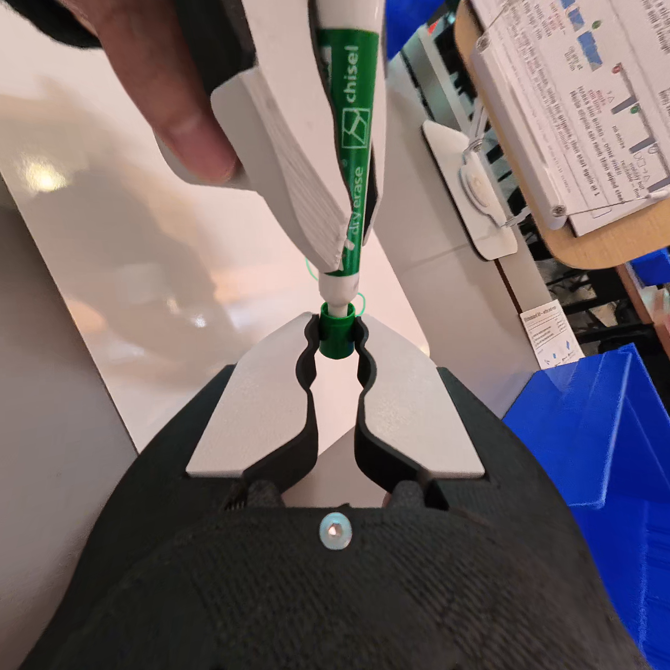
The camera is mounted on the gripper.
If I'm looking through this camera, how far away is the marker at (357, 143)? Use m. 0.080 m or so.
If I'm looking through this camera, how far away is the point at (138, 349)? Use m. About 0.138 m.
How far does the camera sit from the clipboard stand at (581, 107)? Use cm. Around 28.3 cm.
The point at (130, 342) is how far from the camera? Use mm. Looks like 137 mm.
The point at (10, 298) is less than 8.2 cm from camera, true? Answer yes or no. No
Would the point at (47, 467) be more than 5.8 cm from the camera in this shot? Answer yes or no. Yes
